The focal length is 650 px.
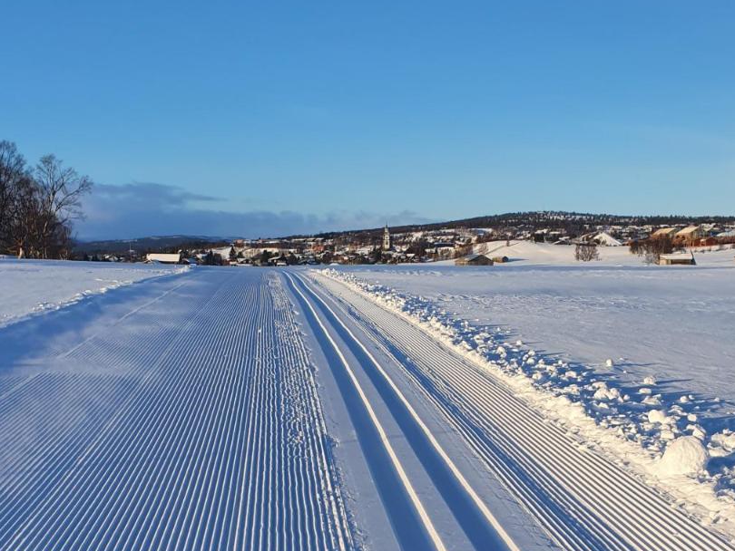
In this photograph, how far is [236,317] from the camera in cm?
1674

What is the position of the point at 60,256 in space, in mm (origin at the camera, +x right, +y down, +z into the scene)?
(-34994, -1997, 76897)

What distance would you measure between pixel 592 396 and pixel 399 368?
3124mm

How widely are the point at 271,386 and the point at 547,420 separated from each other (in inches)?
148

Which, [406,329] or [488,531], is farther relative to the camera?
[406,329]

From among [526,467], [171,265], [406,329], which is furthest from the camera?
[171,265]

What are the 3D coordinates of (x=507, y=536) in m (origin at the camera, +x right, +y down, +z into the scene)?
(0.98, 1.82, 4.36)

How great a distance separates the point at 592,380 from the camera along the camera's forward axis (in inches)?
367

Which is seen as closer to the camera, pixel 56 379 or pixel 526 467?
pixel 526 467

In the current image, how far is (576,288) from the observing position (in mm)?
30859

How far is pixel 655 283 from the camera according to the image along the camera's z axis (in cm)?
3461

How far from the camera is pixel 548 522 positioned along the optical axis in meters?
4.59

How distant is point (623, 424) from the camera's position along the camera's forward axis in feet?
22.7

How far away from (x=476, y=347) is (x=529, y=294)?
51.9 feet

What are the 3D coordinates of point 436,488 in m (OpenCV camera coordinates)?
(0.57, 1.76, 5.22)

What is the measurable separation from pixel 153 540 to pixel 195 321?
12.0m

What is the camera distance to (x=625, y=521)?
466 centimetres

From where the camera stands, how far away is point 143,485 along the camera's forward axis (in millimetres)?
5448

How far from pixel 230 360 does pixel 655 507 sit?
750cm

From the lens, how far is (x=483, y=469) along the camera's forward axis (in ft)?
18.5

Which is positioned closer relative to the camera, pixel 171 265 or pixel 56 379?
pixel 56 379

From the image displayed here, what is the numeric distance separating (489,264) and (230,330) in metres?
59.5

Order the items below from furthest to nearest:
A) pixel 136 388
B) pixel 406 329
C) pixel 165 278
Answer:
pixel 165 278
pixel 406 329
pixel 136 388
